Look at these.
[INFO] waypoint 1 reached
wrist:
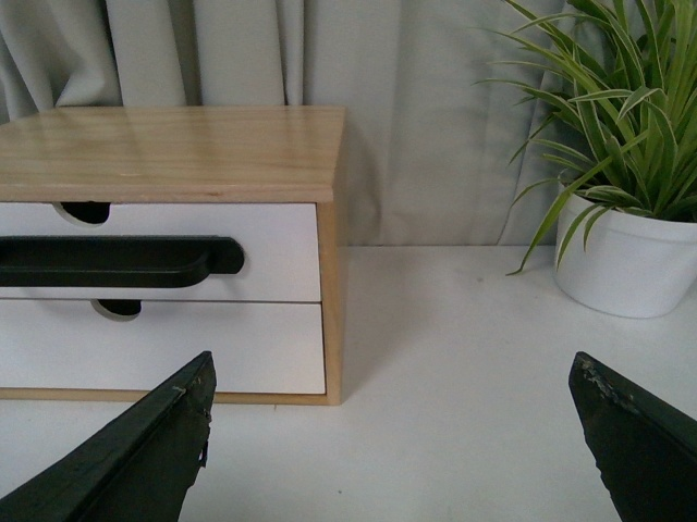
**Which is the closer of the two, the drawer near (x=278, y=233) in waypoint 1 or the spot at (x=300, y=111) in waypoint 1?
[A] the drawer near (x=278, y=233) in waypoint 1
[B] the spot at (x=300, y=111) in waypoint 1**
A

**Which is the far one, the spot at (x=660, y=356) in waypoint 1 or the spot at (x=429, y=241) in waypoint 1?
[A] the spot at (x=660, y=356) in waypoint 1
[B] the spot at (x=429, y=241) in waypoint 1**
B

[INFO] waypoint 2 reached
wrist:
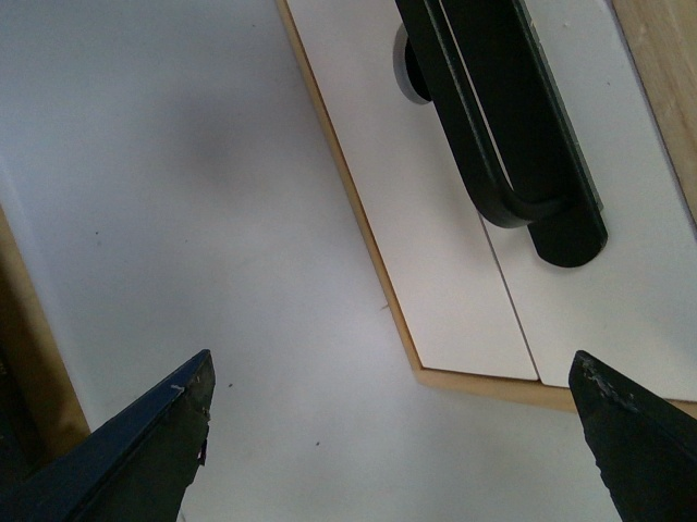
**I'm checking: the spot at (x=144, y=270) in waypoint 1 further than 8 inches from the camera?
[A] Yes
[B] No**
A

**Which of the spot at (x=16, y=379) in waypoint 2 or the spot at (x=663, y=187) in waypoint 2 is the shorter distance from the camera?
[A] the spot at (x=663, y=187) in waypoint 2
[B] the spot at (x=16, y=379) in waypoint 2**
A

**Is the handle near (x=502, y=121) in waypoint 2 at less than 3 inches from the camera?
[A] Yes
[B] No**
B

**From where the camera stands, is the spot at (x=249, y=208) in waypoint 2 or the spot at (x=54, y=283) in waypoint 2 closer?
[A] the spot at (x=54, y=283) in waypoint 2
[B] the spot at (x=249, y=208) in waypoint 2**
A

